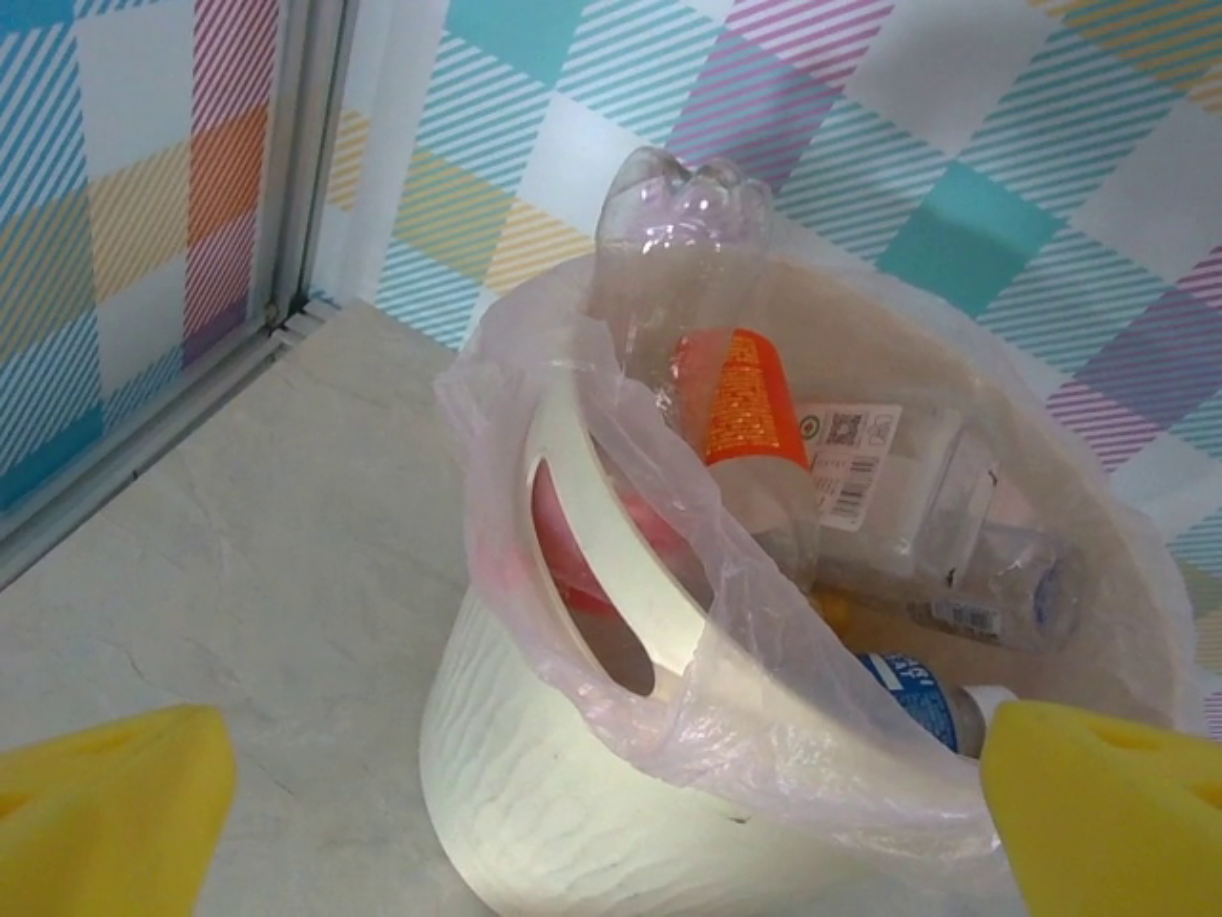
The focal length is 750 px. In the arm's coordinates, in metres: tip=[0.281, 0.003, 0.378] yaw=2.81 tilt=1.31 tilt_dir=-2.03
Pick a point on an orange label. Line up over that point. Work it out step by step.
Orange label: pixel (753, 421)
Going straight down, the gripper lands: below the image
Offset right in the image: about 0.103 m
Offset up in the image: about 0.193 m
Image right, in the arm's axes = (cos(yaw), sin(yaw)) = (cos(2.81), sin(2.81)) = (-0.946, 0.326)
Image up, in the arm's axes = (-sin(yaw), cos(yaw)) = (-0.326, -0.946)
Move = offset right * image right + offset up * image up = 0.103 * (-0.946, 0.326) + 0.193 * (-0.326, -0.946) = (-0.160, -0.149) m
New position = tip + move = (0.281, 0.003) + (-0.160, -0.149) = (0.121, -0.146) m
Length of the move = sqrt((-0.160)^2 + (-0.149)^2) = 0.219 m
Lined up before the move (within 0.02 m)? 0.219 >= 0.02, so no
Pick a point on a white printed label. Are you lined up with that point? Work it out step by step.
White printed label: pixel (846, 438)
Going straight down, the gripper lands: below the image
Offset right in the image: about 0.157 m
Offset up in the image: about 0.211 m
Image right, in the arm's axes = (cos(yaw), sin(yaw)) = (cos(2.81), sin(2.81)) = (-0.946, 0.326)
Image up, in the arm's axes = (-sin(yaw), cos(yaw)) = (-0.326, -0.946)
Move = offset right * image right + offset up * image up = 0.157 * (-0.946, 0.326) + 0.211 * (-0.326, -0.946) = (-0.217, -0.148) m
New position = tip + move = (0.281, 0.003) + (-0.217, -0.148) = (0.064, -0.145) m
Length of the move = sqrt((-0.217)^2 + (-0.148)^2) = 0.263 m
Lined up (within 0.02 m)? 0.263 >= 0.02, so no
